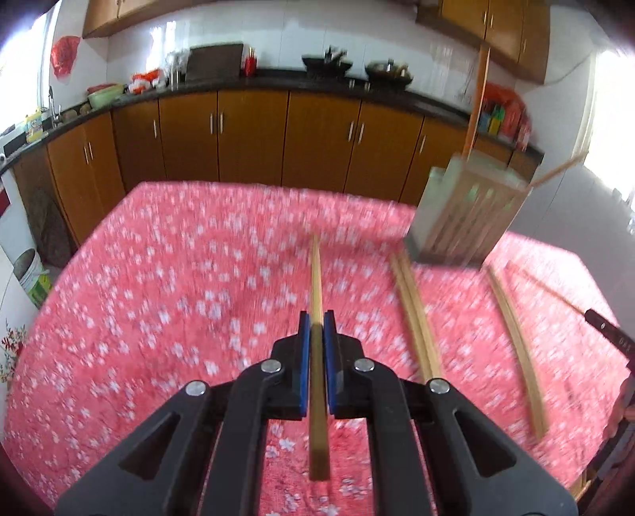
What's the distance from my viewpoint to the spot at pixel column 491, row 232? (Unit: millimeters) Close to 256 millimeters.
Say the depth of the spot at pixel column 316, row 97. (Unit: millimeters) Somewhere near 1047 millimeters.
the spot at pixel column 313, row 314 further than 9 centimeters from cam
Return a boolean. true
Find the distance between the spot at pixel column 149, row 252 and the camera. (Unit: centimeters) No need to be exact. It's about 24 centimeters away.
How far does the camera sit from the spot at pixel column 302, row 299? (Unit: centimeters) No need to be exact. I'd estimate 23 centimeters.
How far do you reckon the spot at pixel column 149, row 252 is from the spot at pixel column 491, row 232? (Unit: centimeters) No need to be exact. roughly 42 centimeters
